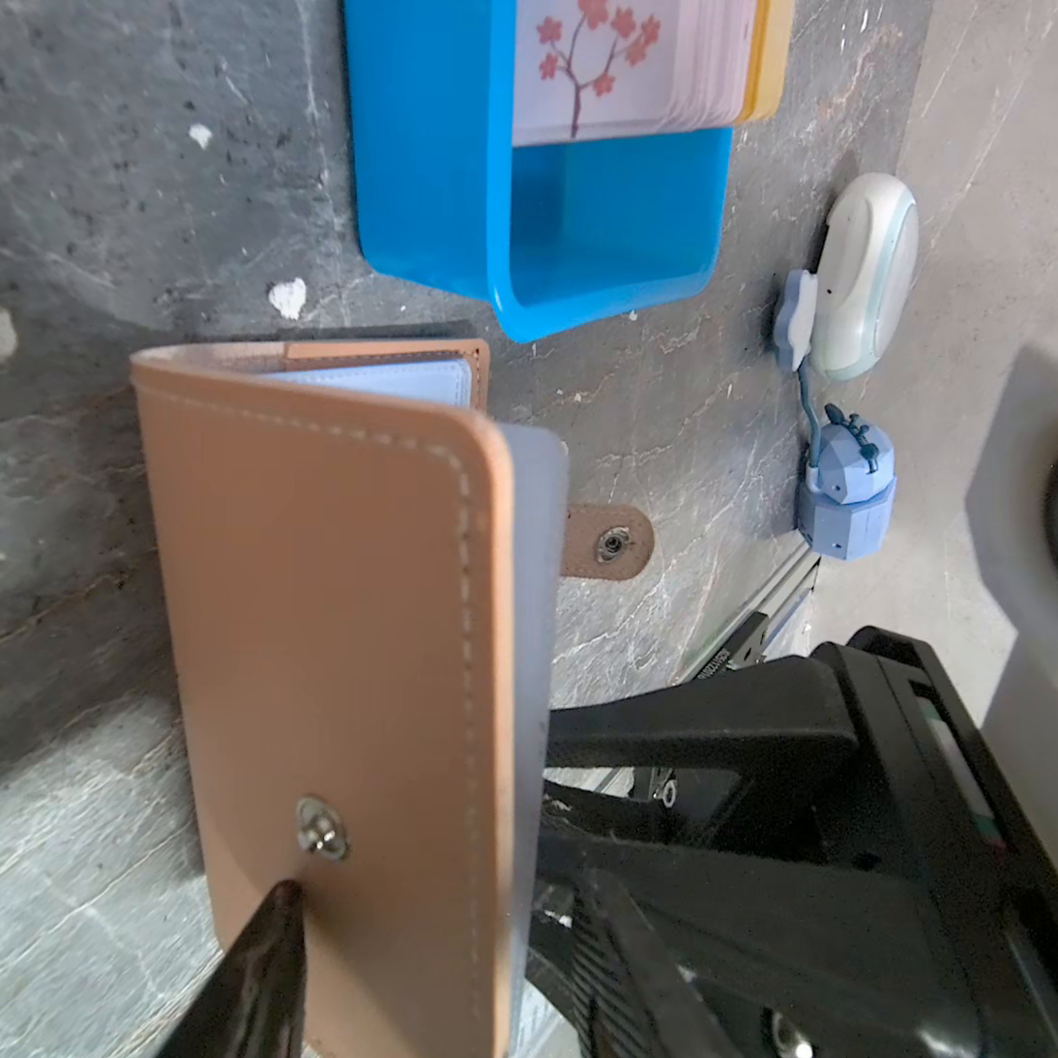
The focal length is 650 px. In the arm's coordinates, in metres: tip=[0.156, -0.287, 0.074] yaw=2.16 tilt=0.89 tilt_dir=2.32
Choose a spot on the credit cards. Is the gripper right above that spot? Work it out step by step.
Credit cards: at (615, 61)
Going straight down, the gripper lands at: (215, 754)
Error right in the image ≈ 0.054 m
Error up in the image ≈ 0.113 m
Image right, in the arm's axes = (cos(yaw), sin(yaw)) = (cos(2.16), sin(2.16)) = (-0.556, 0.831)
Image up, in the arm's axes = (-sin(yaw), cos(yaw)) = (-0.831, -0.556)
Move = error right · image right + error up · image up = 0.054 · (-0.556, 0.831) + 0.113 · (-0.831, -0.556) = (-0.124, -0.018) m
Goal = tip + move = (0.156, -0.287) + (-0.124, -0.018) = (0.032, -0.305) m
Length of the move = √((-0.124)² + (-0.018)²) = 0.125 m
Lined up (within 0.02 m)? 0.125 ≥ 0.02, so no
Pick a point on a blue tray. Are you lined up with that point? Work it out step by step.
Blue tray: at (425, 151)
Going straight down, the gripper lands at: (215, 754)
Error right in the image ≈ 0.033 m
Error up in the image ≈ 0.101 m
Image right, in the arm's axes = (cos(yaw), sin(yaw)) = (cos(2.16), sin(2.16)) = (-0.556, 0.831)
Image up, in the arm's axes = (-sin(yaw), cos(yaw)) = (-0.831, -0.556)
Move = error right · image right + error up · image up = 0.033 · (-0.556, 0.831) + 0.101 · (-0.831, -0.556) = (-0.102, -0.029) m
Goal = tip + move = (0.156, -0.287) + (-0.102, -0.029) = (0.054, -0.316) m
Length of the move = √((-0.102)² + (-0.029)²) = 0.106 m
Lined up (within 0.02 m)? 0.106 ≥ 0.02, so no
